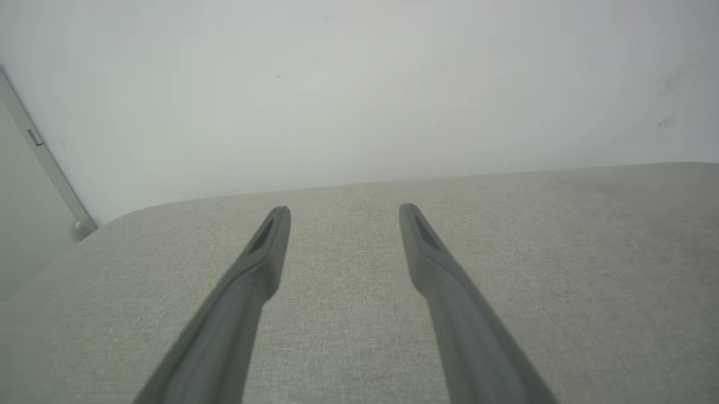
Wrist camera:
From the viewpoint of this photo, the surface at (250, 264) is 78 mm away.
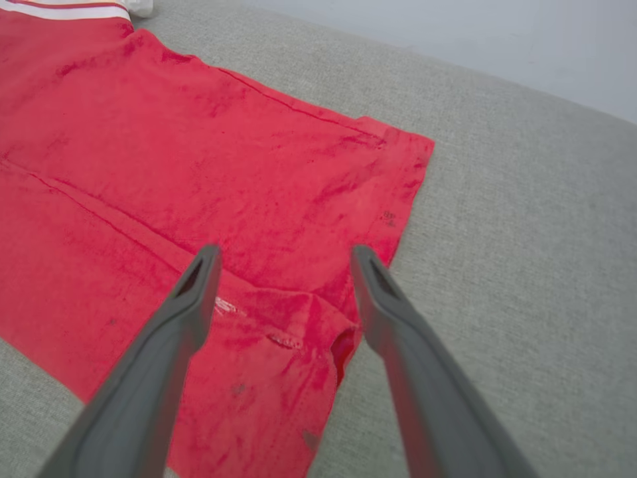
From the viewpoint of this photo, the surface at (490, 109) is 291 mm away.
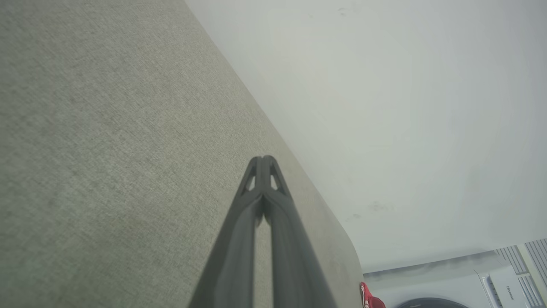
From the viewpoint of this photo, the surface at (466, 46) is 505 mm away.
